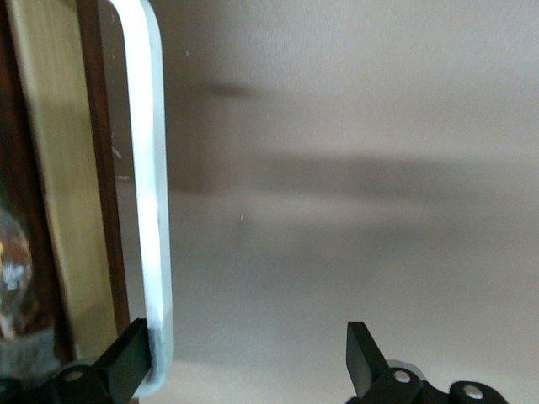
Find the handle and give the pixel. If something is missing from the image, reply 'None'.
<152, 210>
